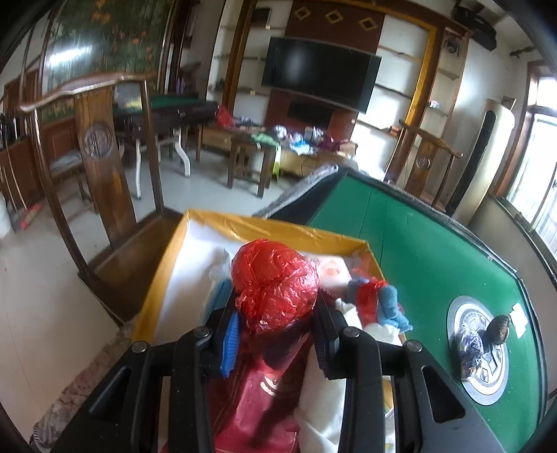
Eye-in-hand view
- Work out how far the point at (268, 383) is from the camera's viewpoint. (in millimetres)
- Close to 103 mm.
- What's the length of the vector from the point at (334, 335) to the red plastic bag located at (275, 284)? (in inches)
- Approximately 1.4 in.
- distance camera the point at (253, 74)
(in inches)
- 83.5 in or so.
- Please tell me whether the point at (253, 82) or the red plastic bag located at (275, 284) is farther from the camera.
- The point at (253, 82) is deeper.
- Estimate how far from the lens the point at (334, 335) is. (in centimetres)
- Its depth is about 7.5 cm.
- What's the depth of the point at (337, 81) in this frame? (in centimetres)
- Around 169.5 cm.
